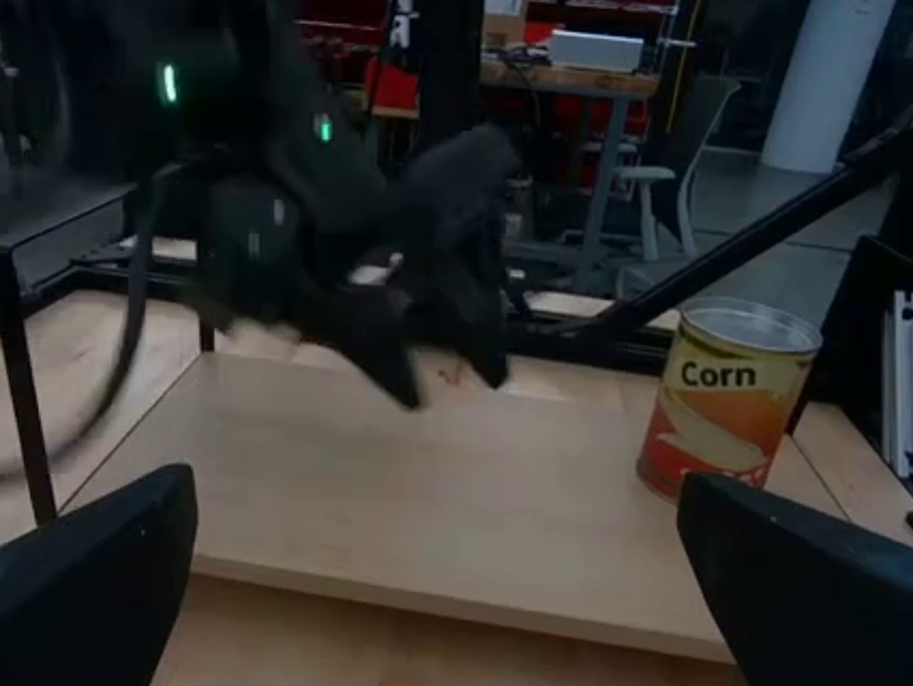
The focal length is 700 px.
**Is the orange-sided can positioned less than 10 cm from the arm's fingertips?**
no

